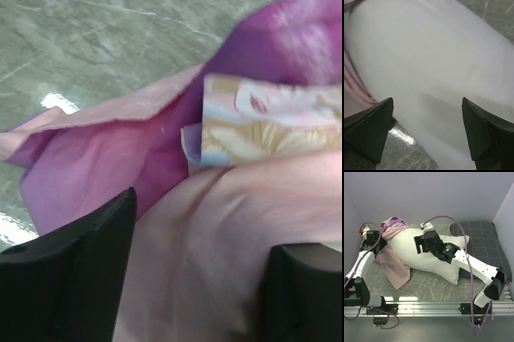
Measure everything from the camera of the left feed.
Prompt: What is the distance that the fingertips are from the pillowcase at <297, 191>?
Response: 2.3 inches

